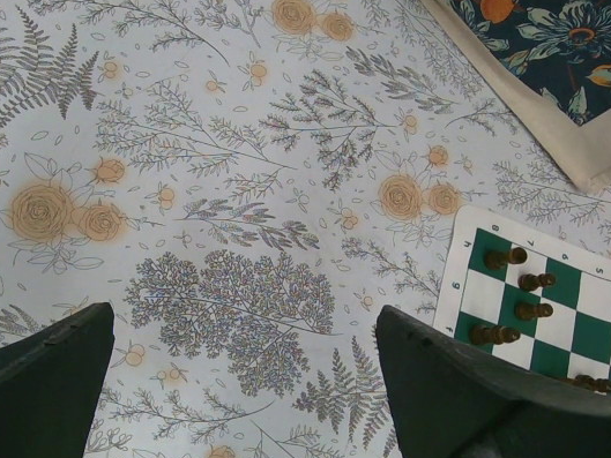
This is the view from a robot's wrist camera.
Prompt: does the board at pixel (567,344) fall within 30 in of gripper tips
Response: Yes

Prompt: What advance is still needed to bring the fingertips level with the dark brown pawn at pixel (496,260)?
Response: ~6.3 in

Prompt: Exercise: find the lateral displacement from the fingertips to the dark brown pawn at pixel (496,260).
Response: 8.3 in to the right

